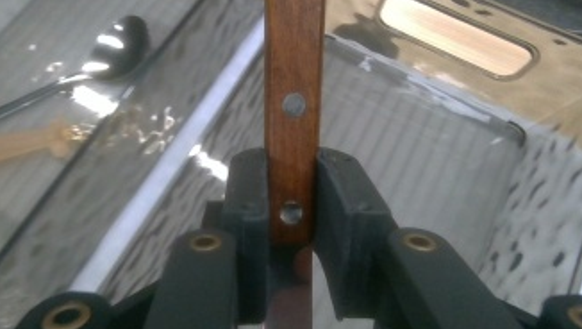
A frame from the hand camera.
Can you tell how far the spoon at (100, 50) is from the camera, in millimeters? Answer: 230 mm
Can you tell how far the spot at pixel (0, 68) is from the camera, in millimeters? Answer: 239 mm
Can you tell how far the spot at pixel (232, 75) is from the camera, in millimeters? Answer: 252 mm
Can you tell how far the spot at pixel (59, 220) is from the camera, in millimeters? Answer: 162 mm
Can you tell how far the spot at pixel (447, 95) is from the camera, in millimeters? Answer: 256 mm
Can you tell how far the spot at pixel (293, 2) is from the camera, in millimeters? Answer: 80 mm
